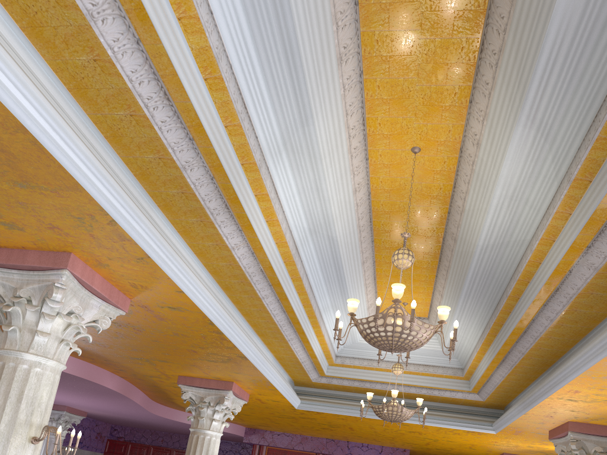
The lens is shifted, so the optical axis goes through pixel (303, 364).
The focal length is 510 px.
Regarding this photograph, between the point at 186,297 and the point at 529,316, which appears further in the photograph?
the point at 529,316

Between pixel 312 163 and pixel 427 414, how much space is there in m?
6.69

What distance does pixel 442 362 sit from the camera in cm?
963

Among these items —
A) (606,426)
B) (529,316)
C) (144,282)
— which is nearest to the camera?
(144,282)

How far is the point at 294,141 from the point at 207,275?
201 centimetres

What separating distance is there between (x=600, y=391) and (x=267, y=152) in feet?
15.4

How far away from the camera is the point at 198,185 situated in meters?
4.13

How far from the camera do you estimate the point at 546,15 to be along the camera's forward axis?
3.01m

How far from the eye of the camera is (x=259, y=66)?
11.8ft

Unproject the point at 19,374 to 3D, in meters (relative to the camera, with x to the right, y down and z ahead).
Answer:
(-2.50, 0.10, 4.47)

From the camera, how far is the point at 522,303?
5.78m

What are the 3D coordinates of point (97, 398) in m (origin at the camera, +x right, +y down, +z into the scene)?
(-4.77, 0.80, 11.75)

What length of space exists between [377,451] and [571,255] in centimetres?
1097

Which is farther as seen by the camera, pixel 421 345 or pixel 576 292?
pixel 576 292

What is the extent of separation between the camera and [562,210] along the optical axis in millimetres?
4174

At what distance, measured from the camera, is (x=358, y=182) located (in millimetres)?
5378

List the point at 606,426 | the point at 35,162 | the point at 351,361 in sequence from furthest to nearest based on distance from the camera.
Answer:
the point at 351,361, the point at 606,426, the point at 35,162

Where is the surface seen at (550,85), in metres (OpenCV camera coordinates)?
(1.67, -1.89, 3.43)

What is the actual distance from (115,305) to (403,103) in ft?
10.9

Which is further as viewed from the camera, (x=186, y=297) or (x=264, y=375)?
(x=264, y=375)

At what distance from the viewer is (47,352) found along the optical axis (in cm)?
462

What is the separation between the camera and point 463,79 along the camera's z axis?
409cm

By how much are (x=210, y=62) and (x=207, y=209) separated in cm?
135
